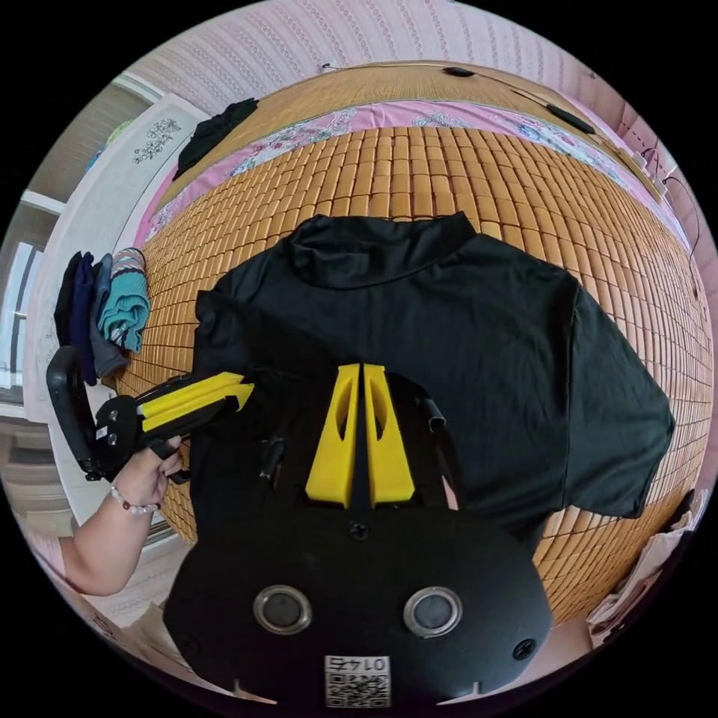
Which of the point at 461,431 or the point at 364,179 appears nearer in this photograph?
the point at 461,431

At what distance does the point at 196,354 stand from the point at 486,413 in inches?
14.07

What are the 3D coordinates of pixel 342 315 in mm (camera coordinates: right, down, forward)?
(-19, -48, 199)

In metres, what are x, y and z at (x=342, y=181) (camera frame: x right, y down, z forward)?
(-0.026, -0.248, 0.219)

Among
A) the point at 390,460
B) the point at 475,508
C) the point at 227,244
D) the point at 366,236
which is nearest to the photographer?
the point at 390,460

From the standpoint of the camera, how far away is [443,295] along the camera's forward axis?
0.569ft

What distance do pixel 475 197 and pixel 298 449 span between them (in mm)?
284

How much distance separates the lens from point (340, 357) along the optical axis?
19.3cm

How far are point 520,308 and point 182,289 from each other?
1.656ft

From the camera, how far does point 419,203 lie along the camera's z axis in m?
0.187

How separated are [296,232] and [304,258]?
0.116 ft

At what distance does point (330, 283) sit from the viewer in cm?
20.4

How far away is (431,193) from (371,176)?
0.280ft

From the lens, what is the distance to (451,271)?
172 millimetres

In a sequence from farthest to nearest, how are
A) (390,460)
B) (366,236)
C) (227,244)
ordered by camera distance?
(227,244) > (366,236) > (390,460)

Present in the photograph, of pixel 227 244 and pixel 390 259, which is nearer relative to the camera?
pixel 390 259

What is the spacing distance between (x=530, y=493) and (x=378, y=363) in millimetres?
189

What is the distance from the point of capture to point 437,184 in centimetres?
18.5

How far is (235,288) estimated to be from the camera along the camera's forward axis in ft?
0.764

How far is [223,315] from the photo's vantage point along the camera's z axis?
235mm

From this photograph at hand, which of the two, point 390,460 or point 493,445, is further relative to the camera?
point 493,445

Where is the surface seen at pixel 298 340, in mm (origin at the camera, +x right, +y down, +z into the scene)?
(-64, -26, 206)

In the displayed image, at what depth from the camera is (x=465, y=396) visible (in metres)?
0.162
